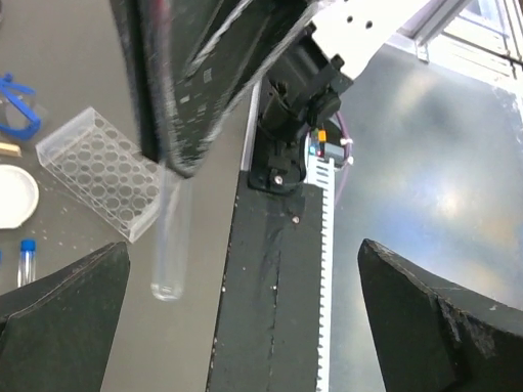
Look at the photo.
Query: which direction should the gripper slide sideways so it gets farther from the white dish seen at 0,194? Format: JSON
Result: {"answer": "right"}
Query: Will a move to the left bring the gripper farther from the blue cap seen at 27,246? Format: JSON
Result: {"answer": false}
